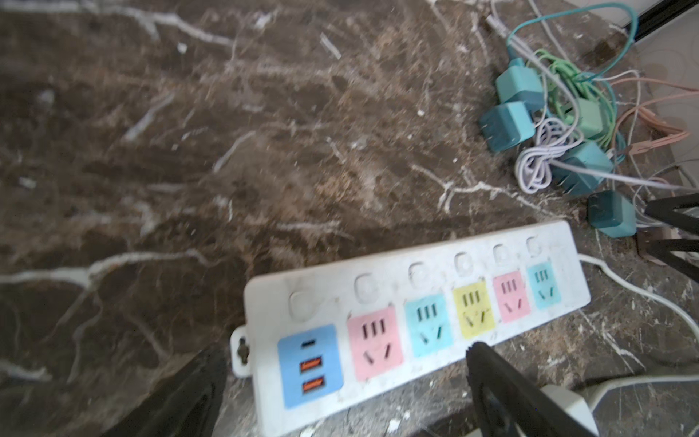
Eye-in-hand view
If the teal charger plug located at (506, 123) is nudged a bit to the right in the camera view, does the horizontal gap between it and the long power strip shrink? no
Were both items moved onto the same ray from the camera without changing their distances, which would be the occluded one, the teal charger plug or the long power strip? the teal charger plug
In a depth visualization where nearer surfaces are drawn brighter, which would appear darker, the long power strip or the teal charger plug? the teal charger plug
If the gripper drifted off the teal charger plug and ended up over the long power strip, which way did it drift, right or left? left
